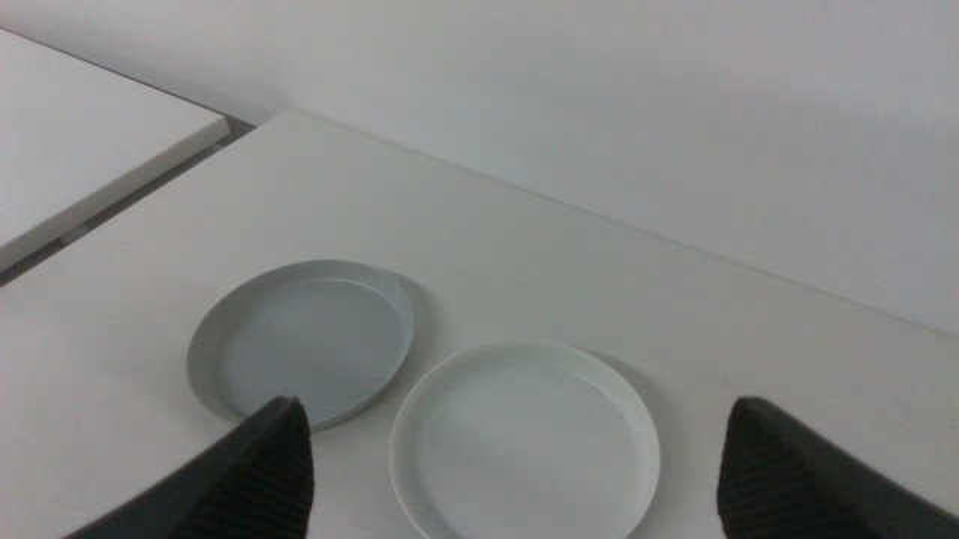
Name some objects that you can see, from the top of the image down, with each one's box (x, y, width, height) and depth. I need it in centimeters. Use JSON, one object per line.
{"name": "gray plate", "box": [187, 261, 227, 169], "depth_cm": 58.4}
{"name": "white plate", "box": [390, 341, 269, 198], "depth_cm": 49.9}

